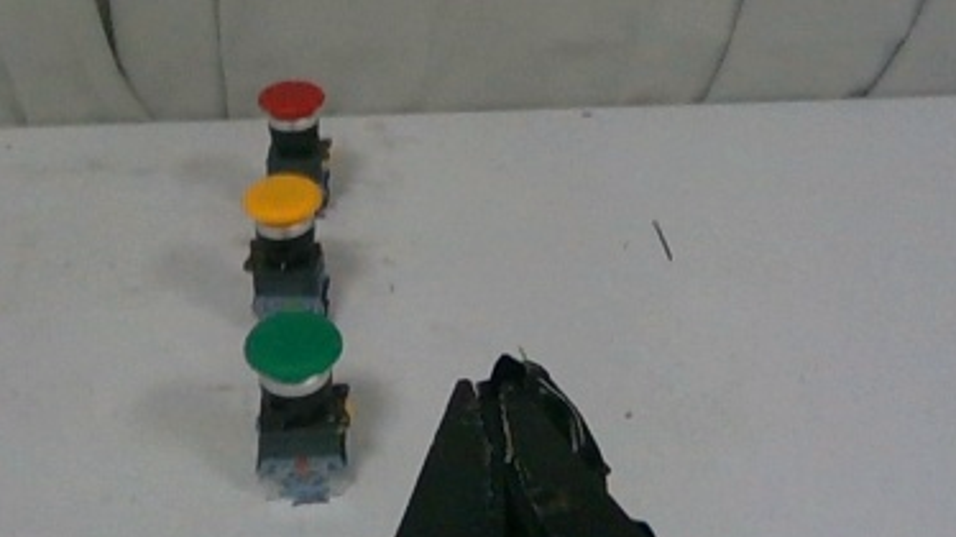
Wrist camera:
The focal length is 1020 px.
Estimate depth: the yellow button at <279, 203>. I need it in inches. 19.1 inches
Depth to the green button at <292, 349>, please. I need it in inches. 15.5 inches
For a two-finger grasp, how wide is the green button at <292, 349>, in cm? 3.6 centimetres
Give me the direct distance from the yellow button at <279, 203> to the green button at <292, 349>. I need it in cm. 10.7 centimetres
